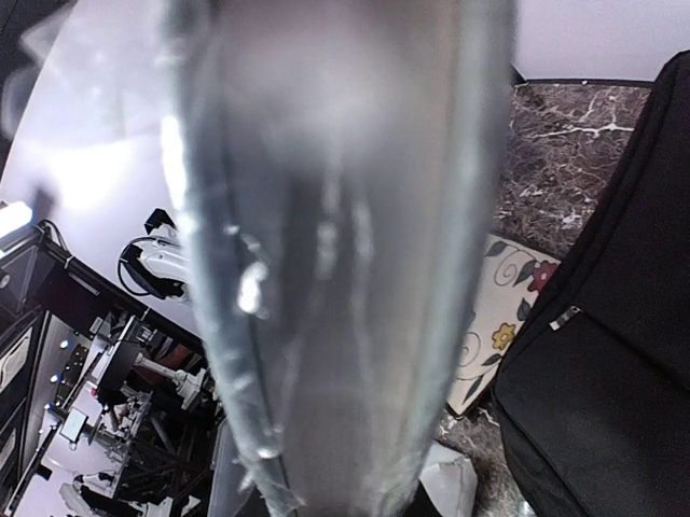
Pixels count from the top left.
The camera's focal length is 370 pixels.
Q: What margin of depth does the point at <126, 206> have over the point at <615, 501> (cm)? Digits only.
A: 62.2
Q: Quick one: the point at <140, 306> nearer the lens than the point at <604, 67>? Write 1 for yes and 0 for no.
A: 0
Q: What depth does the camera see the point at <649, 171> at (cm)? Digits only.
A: 23.6
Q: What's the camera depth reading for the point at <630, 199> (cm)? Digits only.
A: 25.0
